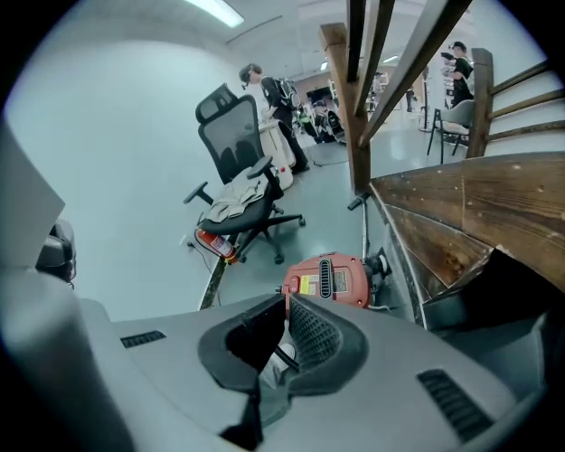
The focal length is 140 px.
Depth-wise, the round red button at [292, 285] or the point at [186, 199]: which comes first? the round red button at [292, 285]
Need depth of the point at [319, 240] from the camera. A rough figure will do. 1034 mm
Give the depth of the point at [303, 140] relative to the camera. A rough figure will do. 2723 mm
